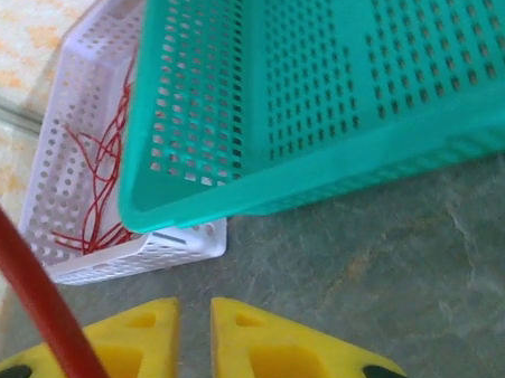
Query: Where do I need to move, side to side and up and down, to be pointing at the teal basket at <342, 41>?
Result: right: 10.9 cm, then up: 0.6 cm
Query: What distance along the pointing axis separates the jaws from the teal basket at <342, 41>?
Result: 26.4 cm
